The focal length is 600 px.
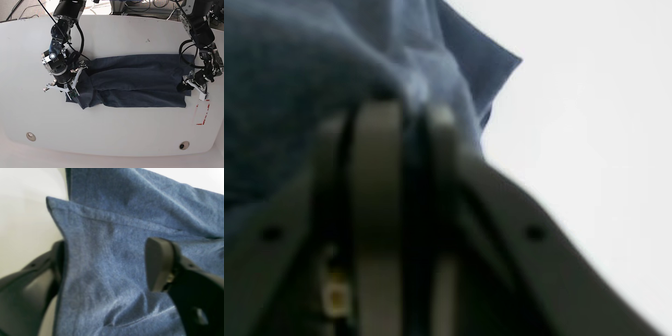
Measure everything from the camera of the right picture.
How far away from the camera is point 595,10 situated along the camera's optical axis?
302 mm

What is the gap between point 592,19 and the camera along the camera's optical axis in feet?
0.98

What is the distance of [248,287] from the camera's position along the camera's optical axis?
0.07 metres

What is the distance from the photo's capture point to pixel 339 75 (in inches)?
4.54

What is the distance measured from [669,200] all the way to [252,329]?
284 millimetres

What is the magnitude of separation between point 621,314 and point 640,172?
249 millimetres

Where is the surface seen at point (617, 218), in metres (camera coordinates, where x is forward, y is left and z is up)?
(0.298, -0.082, -0.025)

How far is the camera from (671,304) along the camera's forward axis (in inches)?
12.19

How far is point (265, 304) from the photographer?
69 millimetres

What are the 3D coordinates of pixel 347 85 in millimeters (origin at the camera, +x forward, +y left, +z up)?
(115, 20, 16)

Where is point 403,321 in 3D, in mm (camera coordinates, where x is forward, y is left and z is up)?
(102, 8, -26)

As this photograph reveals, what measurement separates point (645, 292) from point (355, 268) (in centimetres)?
23.9

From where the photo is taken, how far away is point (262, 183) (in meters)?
0.12

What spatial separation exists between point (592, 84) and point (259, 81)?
8.29 inches

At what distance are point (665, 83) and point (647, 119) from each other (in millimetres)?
24

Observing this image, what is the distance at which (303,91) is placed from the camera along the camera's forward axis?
0.12 metres

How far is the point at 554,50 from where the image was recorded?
28.7cm
